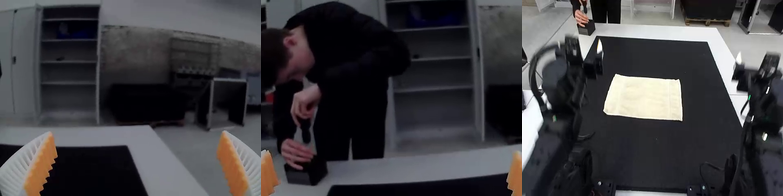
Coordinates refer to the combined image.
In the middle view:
The black box seen at (305,171) from the point at (486,60), distance? In m, please. ~3.39 meters.
Q: distance between the white table seen at (447,164) and the point at (474,147)? In m, please. ~2.30 meters.
From the camera's point of view, is the point at (486,60) or the black box seen at (305,171) farther away? The point at (486,60).
